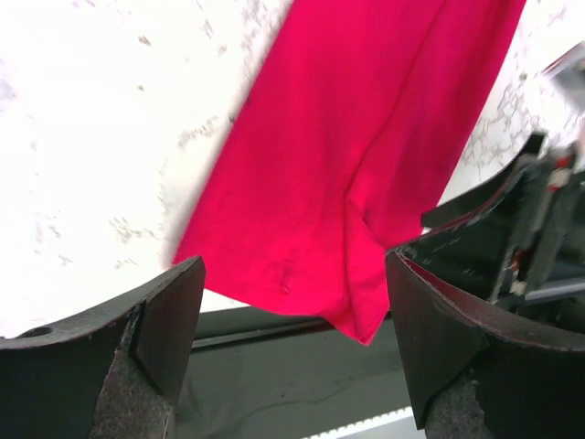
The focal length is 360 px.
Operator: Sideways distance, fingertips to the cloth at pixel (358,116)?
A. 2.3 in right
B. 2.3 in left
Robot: A.
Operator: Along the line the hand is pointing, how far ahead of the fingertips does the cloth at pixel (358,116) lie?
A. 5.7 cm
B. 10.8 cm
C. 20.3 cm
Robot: C.
